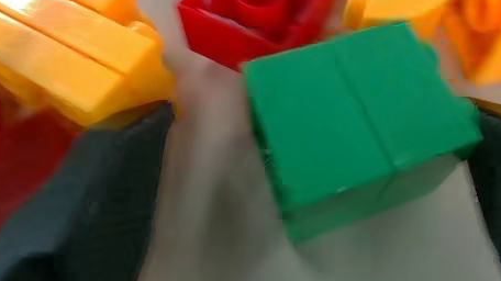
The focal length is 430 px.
The z-distance from the camera to the green block is 79 millimetres.
The physical width of the green block comes out to 39 millimetres.
